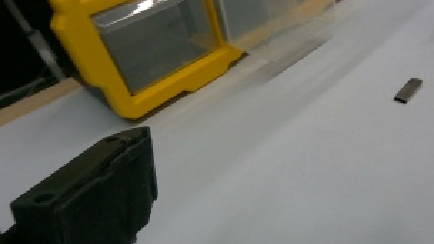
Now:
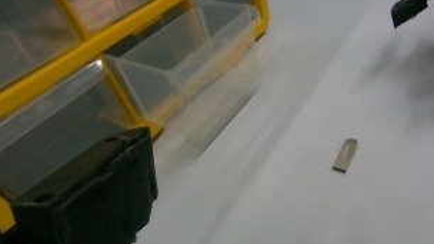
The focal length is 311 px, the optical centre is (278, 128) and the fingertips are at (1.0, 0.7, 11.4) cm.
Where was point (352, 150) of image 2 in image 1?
[416, 87]
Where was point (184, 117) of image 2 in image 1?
[267, 49]
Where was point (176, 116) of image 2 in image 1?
[259, 46]
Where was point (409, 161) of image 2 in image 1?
out of view
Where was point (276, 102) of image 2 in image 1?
[346, 48]
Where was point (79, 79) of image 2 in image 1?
out of view
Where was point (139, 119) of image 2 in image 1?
[223, 43]
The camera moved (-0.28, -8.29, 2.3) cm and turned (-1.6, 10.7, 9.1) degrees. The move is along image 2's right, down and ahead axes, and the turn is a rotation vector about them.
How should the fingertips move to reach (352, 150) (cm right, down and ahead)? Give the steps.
Same point in image 1: (416, 87)
Lens distortion: small
Without the rotation = (416, 87) rotated by (1.6, -10.7, -9.1) degrees = (344, 65)
Parallax in y = 65 − 150 = -85 px
Pixels from centre = 65 − 128 = -63 px
Depth = (focal length × move down − pixels from centre × move ahead) ÷ parallax = (311 × (-8.29) − (-63) × 2.3) ÷ (-85) = (-2578.19 − (-144.9)) ÷ (-85) = -2433.29 ÷ (-85) = 28.6 cm
Right of the camera = (x − centre x) × depth ÷ focal length = (352 − 278) × 28.6 ÷ 311 = 6.8 cm
Down from the camera = (y − centre y) × depth ÷ focal length = (150 − 128) × 28.6 ÷ 311 = 2.0 cm
From the fingertips = (right, down, depth) − fingertips = (6.8, 2.0, 28.6) − (1.0, 0.7, 11.4) = (5.8, 1.3, 17.2) cm
Would closing now pinch that exact spot? no
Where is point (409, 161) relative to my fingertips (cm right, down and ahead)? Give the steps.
Same point in image 1: out of view, so can't triangulate
Estimated depth ≈ 27.1 cm
Right of the camera = (x − centre x) × depth ÷ focal length = (409 − 278) × 27.1 ÷ 311 = 11.4 cm
Down from the camera = (y − centre y) × depth ÷ focal length = (161 − 128) × 27.1 ÷ 311 = 2.9 cm
From the fingertips = (right, down, depth) − fingertips = (11.4, 2.9, 27.1) − (1.0, 0.7, 11.4) = (10.4, 2.2, 15.7) cm
Would closing now pinch that exact spot? no
